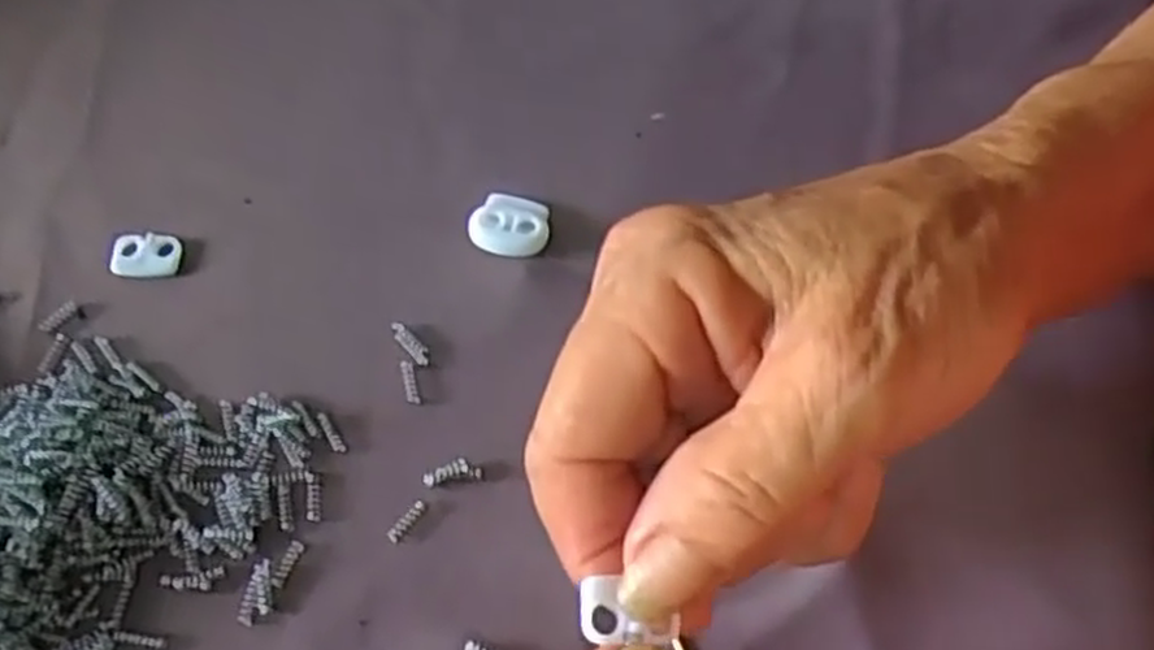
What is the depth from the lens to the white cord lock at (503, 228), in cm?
28.4
